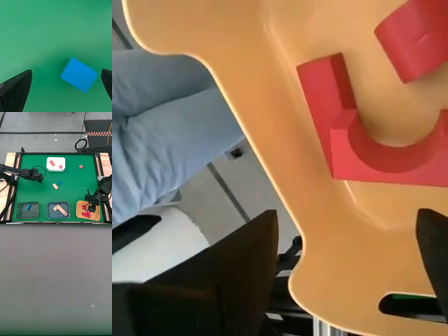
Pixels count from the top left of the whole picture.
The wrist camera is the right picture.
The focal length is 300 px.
The distance from the fingertips to the red arch block @ <397, 172> is 6.4 centimetres.
